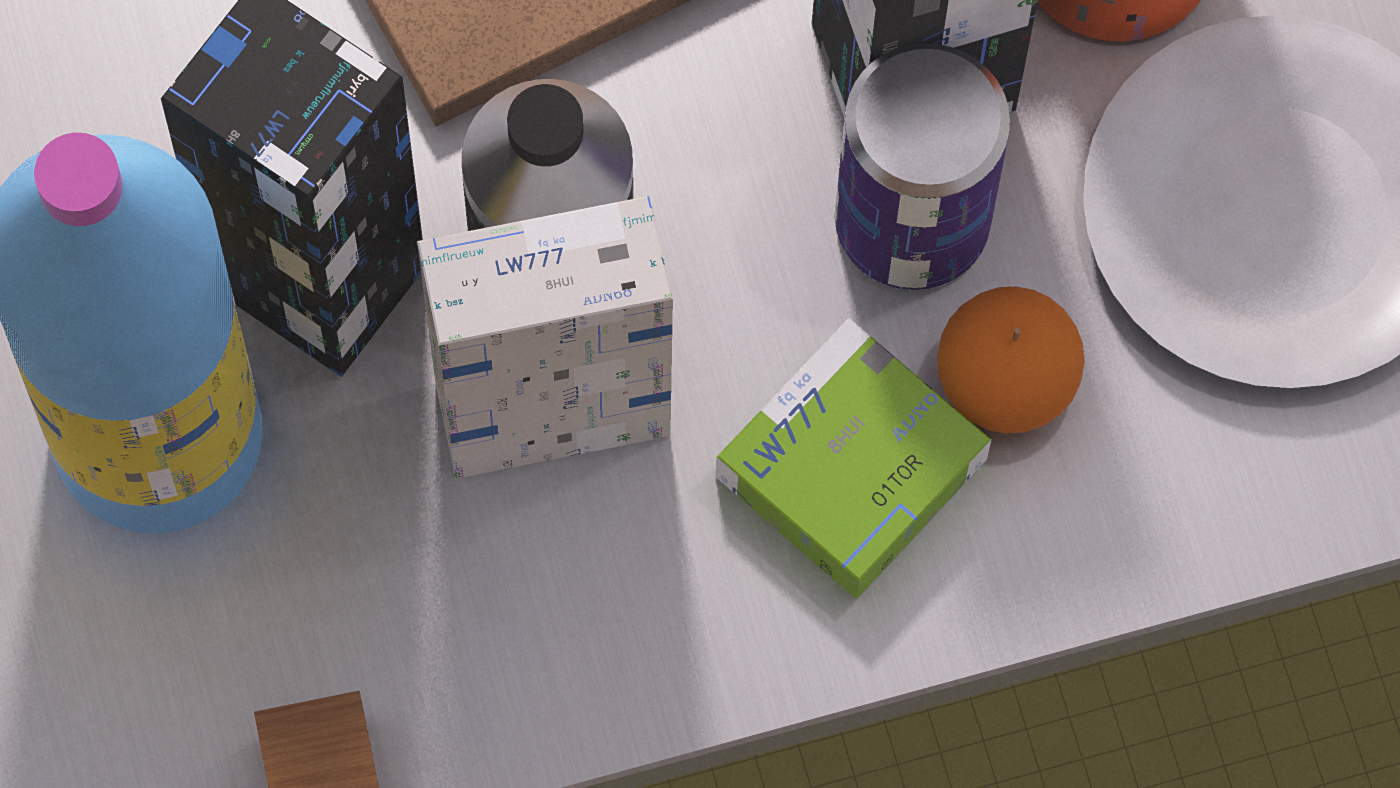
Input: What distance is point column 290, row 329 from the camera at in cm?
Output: Around 207 centimetres.
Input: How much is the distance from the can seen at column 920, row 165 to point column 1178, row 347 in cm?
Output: Somewhere around 16 centimetres.
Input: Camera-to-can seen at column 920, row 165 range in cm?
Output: Depth: 199 centimetres.
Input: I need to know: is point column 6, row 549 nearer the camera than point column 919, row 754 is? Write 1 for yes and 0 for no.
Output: 1
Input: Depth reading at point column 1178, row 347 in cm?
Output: 208 centimetres.
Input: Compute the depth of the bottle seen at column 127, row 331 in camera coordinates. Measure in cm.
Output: It's 184 centimetres away.
